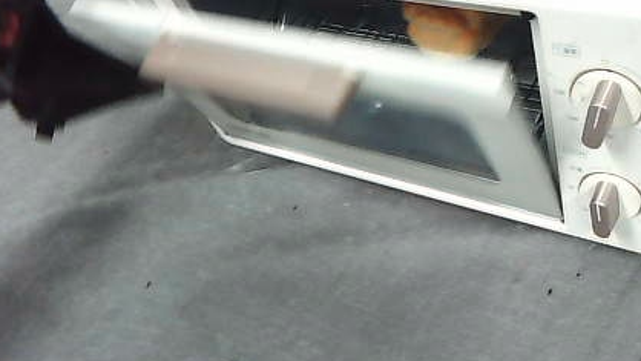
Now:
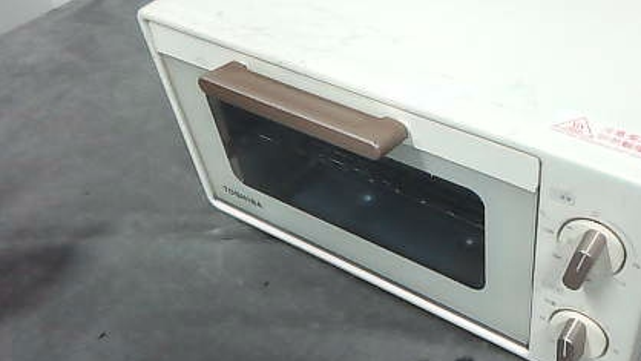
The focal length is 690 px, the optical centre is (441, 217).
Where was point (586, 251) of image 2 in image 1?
[600, 103]
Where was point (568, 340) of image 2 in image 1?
[600, 203]
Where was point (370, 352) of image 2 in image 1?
[407, 255]
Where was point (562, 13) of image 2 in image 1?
out of view
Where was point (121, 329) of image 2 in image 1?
[165, 275]
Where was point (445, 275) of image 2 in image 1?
[466, 163]
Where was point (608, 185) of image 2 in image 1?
[611, 25]
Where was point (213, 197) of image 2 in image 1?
[225, 134]
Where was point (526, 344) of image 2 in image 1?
[561, 218]
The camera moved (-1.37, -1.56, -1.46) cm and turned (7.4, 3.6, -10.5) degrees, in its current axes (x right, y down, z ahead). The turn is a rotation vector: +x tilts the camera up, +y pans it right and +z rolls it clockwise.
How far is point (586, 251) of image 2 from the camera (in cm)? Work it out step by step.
In image 1: (600, 103)
Lens distortion: small
Corrected for the turn = (600, 103) rotated by (-7.4, -3.6, 10.5) degrees = (563, 220)
Parallax in y = 220 - 251 = -31 px
Pixels from centre = 220 - 217 = 3 px
Depth = (focal length × move down - pixels from centre × move ahead) / parallax = (690 × (-1.56) - 3 × (-1.46)) / (-31) = (-1076.4 - (-4.38)) / (-31) = -1072.02 / (-31) = 34.6 cm
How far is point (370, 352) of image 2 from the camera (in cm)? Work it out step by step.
In image 1: (407, 255)
Lens distortion: small
Corrected for the turn = (407, 255) rotated by (-7.4, -3.6, 10.5) degrees = (348, 334)
Parallax in x = 348 - 370 = -22 px
Pixels from centre = 348 - 441 = -93 px
Depth = (focal length × move right - pixels from centre × move ahead) / parallax = (690 × (-1.37) - (-93) × (-1.46)) / (-22) = (-945.3 - 135.78) / (-22) = -1081.08 / (-22) = 49.1 cm
